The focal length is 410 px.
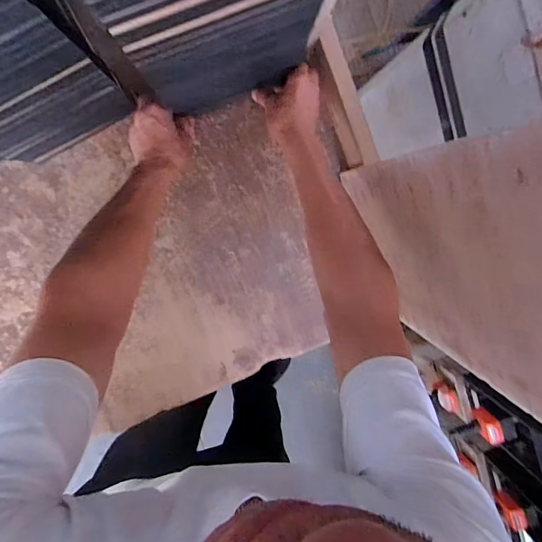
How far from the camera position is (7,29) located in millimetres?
295

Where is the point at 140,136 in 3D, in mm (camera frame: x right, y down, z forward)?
(-179, -185, 566)

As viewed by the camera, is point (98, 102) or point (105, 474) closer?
point (98, 102)

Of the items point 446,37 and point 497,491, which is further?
point 497,491

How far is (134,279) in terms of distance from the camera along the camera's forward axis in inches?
17.12

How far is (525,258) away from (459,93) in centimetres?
55.6

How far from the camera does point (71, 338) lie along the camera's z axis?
0.37m

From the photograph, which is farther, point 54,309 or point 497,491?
point 497,491

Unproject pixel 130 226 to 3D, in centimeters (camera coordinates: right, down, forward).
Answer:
(-15.0, -4.7, 44.1)

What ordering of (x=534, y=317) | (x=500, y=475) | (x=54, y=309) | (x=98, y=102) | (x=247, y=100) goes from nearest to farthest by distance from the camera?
(x=534, y=317)
(x=54, y=309)
(x=98, y=102)
(x=247, y=100)
(x=500, y=475)

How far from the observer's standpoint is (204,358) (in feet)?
2.34

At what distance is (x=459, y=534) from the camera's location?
0.878 ft

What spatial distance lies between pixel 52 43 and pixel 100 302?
0.746ft

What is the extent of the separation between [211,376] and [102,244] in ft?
1.22

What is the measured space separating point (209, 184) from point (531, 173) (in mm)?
501

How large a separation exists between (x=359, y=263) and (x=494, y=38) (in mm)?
441

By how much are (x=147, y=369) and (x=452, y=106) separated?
2.368ft

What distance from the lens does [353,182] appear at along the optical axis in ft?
2.02

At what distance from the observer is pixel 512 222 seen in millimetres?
285

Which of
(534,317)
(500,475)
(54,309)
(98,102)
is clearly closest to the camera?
(534,317)

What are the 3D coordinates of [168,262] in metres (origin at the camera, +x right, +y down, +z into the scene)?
(-0.169, -0.015, 0.682)

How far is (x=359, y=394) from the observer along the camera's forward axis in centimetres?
35.4

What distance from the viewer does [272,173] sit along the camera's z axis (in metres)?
0.67
